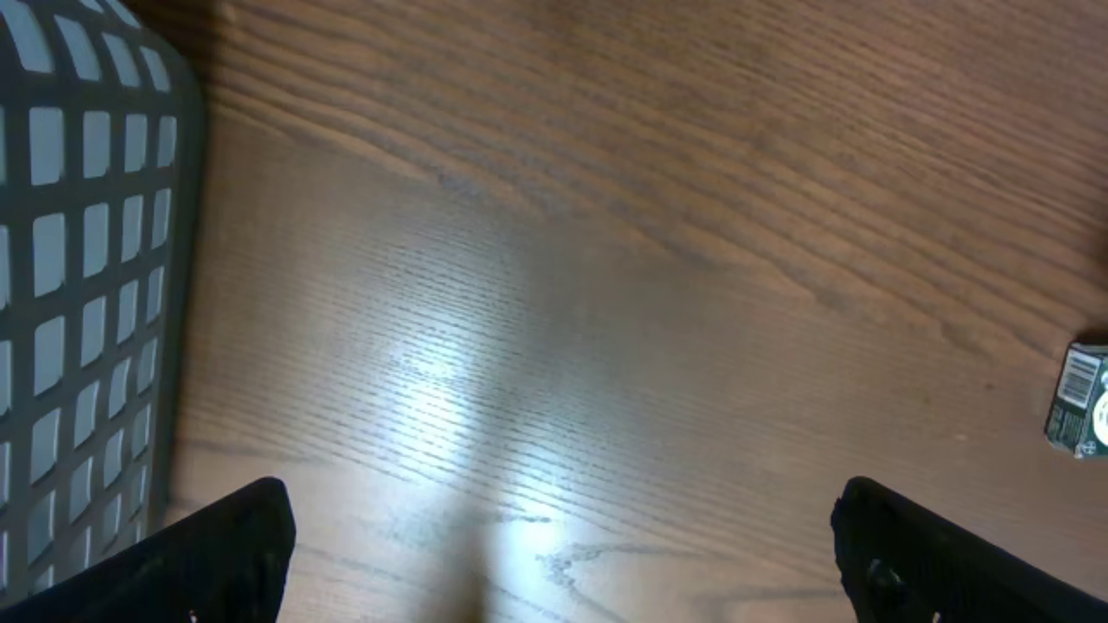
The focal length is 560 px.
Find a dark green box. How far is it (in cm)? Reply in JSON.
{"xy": [1079, 407], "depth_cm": 33.3}
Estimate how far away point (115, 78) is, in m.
0.200
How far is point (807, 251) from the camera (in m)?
0.314
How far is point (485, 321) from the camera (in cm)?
32.1
